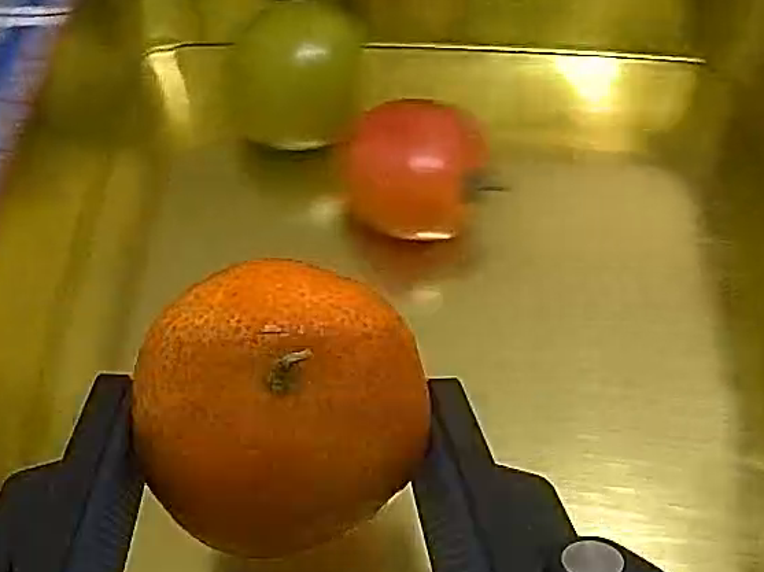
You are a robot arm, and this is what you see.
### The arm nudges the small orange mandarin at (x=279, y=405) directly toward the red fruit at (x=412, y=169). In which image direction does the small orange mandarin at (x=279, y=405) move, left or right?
right

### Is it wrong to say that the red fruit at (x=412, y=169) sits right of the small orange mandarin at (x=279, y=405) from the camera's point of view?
no

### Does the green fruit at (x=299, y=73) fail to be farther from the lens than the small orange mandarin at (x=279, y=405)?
no

